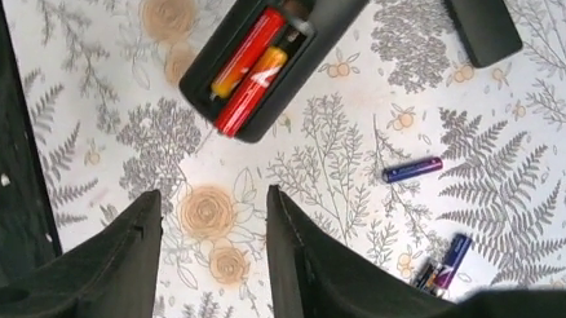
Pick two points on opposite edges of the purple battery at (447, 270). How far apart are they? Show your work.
Real span ≈ 4.4 cm
Edge pixels: (438, 289), (465, 236)
Span in the image = √((465 − 438)² + (289 − 236)²) = 59 px
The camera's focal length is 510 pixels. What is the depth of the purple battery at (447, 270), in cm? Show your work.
Depth = focal length × real span ÷ span in the image = 510 × 4.4 ÷ 59 = 38.0 cm
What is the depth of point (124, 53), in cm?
36.7
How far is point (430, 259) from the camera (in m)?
0.381
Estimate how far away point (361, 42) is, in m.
0.376
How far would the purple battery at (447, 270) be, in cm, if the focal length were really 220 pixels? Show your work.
Depth = focal length × real span ÷ span in the image = 220 × 4.4 ÷ 59 = 16.4 cm
